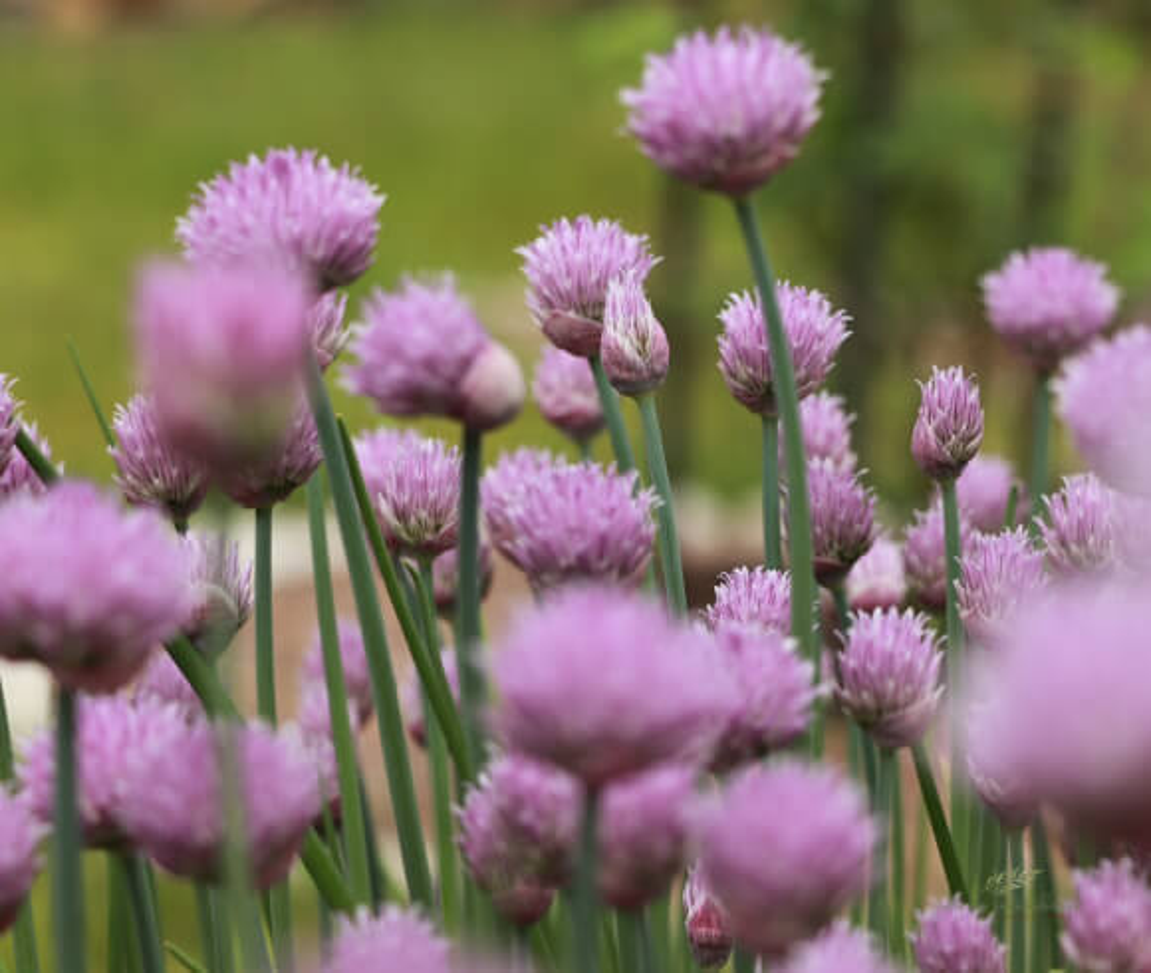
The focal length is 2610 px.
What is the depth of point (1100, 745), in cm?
31.1
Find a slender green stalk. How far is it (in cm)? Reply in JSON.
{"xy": [372, 648], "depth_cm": 44.9}
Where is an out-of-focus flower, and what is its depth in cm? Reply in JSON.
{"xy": [725, 108], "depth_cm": 39.8}
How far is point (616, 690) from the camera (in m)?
0.33
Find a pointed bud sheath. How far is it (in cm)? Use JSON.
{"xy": [632, 338], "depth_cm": 47.2}
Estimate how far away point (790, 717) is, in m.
0.38
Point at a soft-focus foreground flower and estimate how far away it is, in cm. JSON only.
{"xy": [608, 686], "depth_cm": 32.8}
